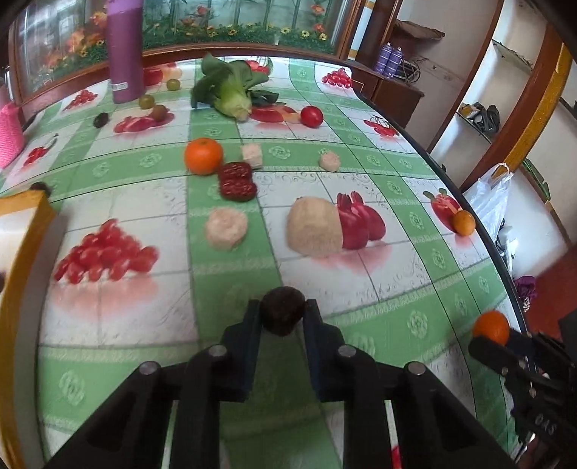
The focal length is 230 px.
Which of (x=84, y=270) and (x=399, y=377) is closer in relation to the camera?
(x=399, y=377)

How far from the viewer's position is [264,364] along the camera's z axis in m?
0.117

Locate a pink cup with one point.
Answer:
(3, 137)

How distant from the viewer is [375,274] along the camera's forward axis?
171mm

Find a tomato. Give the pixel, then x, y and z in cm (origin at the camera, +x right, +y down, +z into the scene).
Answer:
[312,116], at (3.2, -15.6, 28.0)

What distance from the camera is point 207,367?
2.55 inches

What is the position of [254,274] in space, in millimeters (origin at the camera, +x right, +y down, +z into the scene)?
(-22, 26, 149)

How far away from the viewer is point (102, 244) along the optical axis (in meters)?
0.132

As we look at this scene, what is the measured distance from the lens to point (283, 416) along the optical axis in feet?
0.325

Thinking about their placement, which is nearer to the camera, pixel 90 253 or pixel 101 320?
pixel 101 320

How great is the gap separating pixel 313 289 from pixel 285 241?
42mm

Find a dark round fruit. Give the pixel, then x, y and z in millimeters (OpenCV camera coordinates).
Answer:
(283, 321), at (-2, 43, 111)

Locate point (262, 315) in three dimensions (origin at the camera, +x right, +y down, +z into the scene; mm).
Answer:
(-13, 42, 114)

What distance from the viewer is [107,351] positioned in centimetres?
9.4

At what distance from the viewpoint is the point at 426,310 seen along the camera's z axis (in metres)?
0.160

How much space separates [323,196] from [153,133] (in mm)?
211

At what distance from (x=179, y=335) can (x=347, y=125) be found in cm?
35.1

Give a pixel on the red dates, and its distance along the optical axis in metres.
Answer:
(235, 171), 0.182 metres

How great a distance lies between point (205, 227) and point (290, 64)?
1.453 feet

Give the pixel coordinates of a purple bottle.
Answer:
[126,43]

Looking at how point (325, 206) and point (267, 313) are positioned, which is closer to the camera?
point (267, 313)

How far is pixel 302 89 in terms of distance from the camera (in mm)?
397
